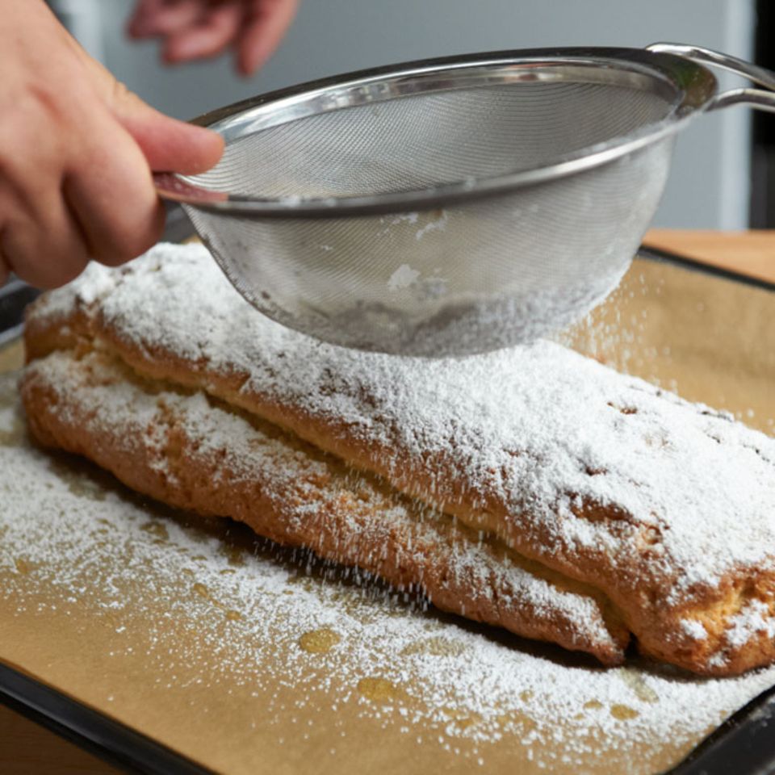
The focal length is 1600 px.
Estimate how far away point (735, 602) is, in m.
0.551
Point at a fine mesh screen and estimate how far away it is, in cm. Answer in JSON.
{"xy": [460, 238], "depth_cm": 52.7}
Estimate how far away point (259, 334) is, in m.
0.653
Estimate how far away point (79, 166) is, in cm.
51.6
